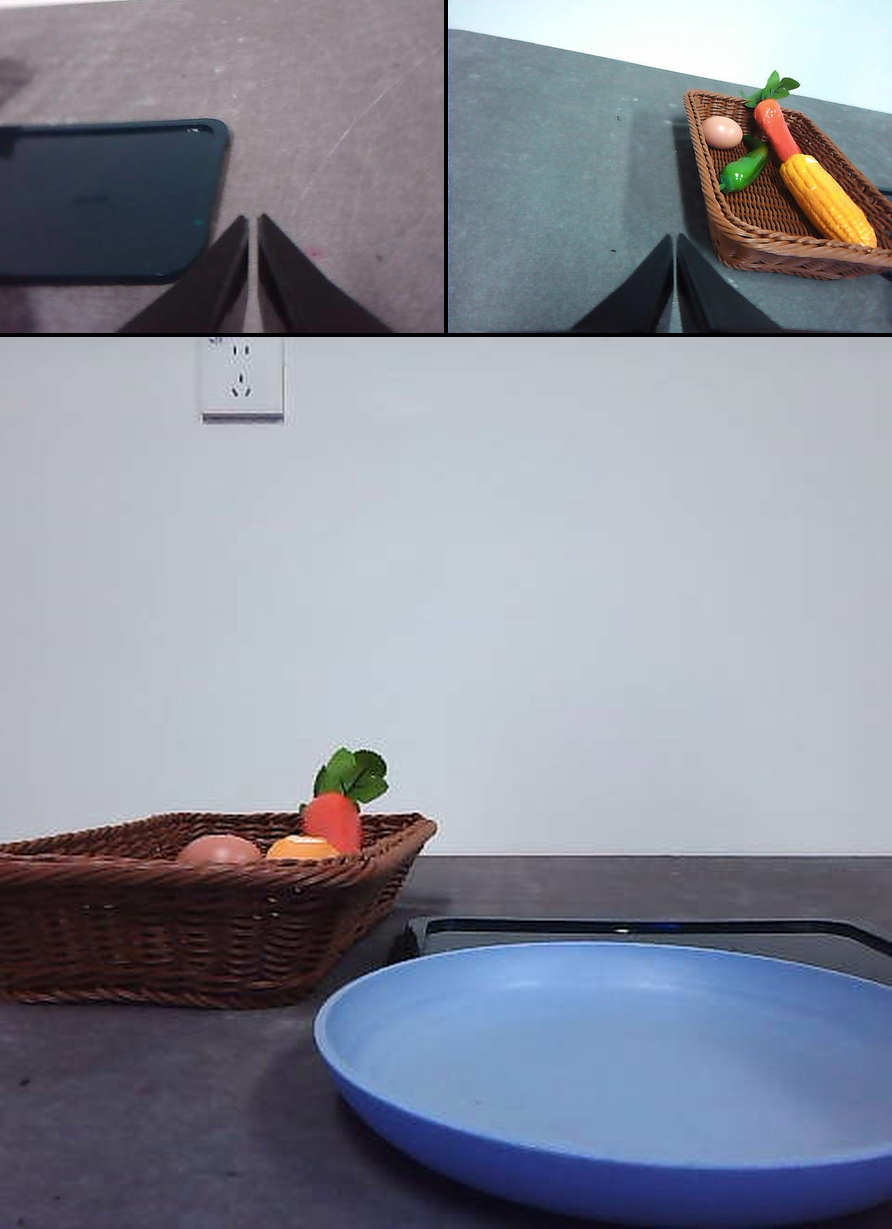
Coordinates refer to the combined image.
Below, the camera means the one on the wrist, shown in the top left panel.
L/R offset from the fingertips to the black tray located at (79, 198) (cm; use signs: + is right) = -13
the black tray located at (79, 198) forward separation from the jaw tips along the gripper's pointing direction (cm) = 17
